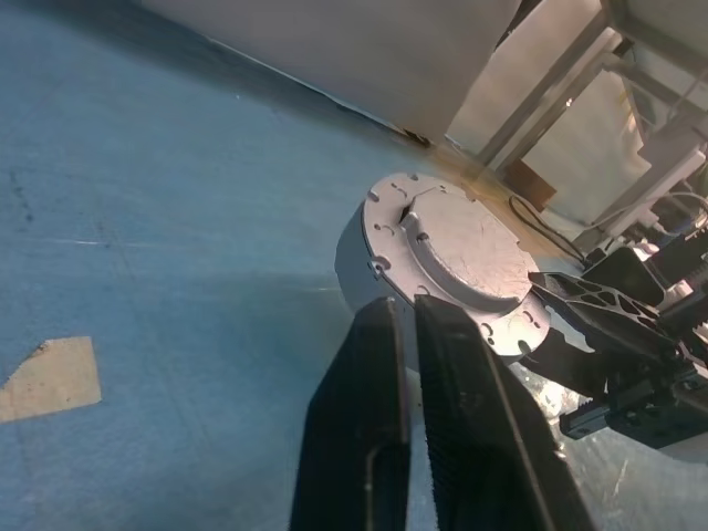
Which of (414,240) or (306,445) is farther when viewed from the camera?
(414,240)

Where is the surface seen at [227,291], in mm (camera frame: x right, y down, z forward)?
(-58, 10, 199)

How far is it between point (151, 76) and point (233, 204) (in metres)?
0.166

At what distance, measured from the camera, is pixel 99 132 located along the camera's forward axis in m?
0.243

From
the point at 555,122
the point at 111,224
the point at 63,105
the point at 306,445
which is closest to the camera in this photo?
the point at 306,445

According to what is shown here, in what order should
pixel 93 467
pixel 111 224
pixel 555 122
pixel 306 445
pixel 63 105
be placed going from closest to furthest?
pixel 306 445
pixel 93 467
pixel 111 224
pixel 63 105
pixel 555 122

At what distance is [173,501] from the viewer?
120 mm

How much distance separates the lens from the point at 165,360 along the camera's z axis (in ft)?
0.505

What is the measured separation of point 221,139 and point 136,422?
244mm

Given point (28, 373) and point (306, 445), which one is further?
point (28, 373)

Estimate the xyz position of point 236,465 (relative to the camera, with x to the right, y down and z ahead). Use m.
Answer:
(-0.038, 0.063, 0.138)

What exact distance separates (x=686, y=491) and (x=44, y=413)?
425 mm

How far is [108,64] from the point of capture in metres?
0.318

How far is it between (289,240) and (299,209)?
0.048 m

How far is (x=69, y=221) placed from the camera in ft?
0.588

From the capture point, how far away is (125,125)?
0.868 ft

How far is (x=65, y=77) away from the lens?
269 millimetres

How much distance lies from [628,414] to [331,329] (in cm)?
14.1

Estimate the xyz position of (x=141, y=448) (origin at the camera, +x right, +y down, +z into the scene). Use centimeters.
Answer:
(-6.3, 5.3, 12.7)

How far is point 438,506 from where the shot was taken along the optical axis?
6.9cm

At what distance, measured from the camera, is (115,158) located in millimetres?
231
